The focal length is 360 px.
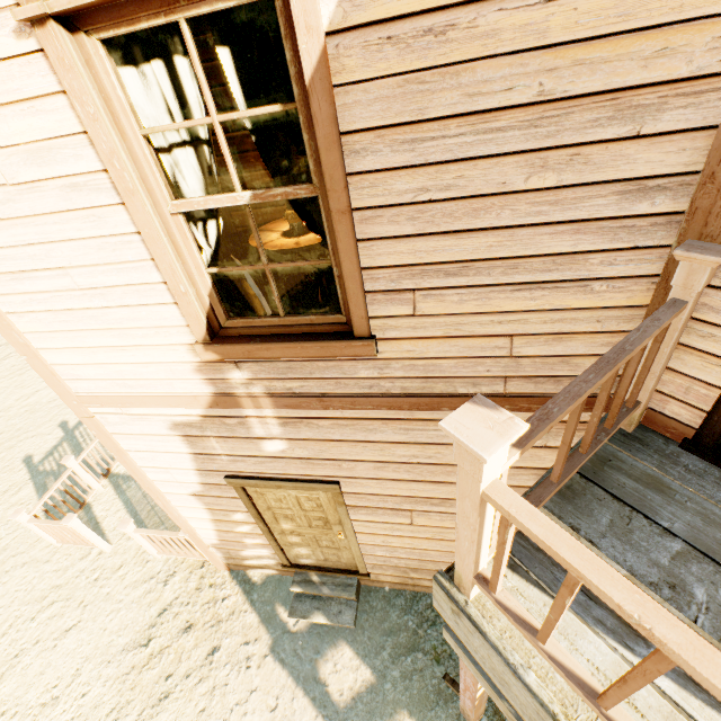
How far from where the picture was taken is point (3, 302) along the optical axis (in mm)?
2621

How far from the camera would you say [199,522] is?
14.9 feet

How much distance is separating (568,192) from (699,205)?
0.52 m

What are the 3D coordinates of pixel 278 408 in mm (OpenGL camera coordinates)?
(-649, -381, -2865)

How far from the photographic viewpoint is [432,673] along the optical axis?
4199 mm

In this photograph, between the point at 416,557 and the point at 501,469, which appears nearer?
the point at 501,469

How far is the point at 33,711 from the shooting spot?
447cm

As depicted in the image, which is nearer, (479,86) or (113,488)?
(479,86)

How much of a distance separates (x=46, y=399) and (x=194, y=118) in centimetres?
1112

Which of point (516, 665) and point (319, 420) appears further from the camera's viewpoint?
point (319, 420)

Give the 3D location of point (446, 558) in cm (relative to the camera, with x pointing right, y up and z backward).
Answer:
(99, -226, -412)

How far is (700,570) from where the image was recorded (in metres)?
1.60

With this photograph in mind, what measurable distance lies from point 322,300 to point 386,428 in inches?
44.0

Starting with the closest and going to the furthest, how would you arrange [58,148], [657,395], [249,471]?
1. [58,148]
2. [657,395]
3. [249,471]

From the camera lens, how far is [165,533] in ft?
16.9

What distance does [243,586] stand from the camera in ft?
17.2

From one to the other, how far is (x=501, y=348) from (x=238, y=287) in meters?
1.81

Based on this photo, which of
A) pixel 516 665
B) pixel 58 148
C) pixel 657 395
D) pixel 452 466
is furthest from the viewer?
pixel 452 466

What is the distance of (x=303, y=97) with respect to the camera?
1.59m

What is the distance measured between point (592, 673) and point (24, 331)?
13.2ft

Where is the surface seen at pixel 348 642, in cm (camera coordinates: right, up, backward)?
(-15, -356, -454)

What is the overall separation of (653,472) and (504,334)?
3.59 feet

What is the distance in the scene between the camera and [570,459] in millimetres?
1831
